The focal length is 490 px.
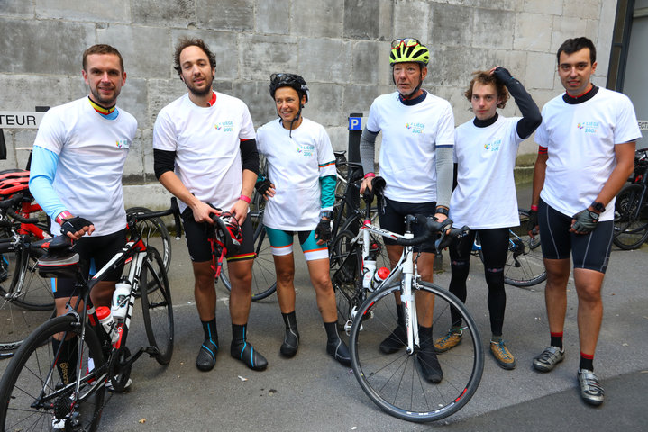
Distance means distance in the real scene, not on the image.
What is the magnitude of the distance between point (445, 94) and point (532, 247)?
128 inches

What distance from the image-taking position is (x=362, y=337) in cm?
396

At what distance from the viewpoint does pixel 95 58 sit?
111 inches

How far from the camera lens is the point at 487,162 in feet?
11.1

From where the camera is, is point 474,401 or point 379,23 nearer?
point 474,401

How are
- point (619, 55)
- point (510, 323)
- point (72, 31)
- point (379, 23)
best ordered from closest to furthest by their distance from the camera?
point (510, 323)
point (72, 31)
point (379, 23)
point (619, 55)

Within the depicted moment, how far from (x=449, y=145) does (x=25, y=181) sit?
352cm

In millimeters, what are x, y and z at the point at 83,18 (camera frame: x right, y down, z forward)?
(-2868, -2358, 5840)

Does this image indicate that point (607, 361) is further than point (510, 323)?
No

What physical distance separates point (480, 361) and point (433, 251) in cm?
91

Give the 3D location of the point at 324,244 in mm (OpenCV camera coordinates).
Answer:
(7, 205, 3535)

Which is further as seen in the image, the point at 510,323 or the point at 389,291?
the point at 510,323

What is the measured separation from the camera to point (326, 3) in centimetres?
684

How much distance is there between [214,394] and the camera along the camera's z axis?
10.3 feet

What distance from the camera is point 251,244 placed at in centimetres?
344

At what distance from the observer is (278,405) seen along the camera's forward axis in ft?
9.99

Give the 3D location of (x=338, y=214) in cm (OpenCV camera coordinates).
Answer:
(14, -1, 477)

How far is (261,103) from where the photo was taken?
679 centimetres

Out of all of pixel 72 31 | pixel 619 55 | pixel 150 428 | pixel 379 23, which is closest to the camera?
pixel 150 428

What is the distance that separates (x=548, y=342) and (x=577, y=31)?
6.81 m

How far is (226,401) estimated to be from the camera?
3.07 metres

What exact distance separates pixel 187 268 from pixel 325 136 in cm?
269

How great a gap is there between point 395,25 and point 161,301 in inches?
217
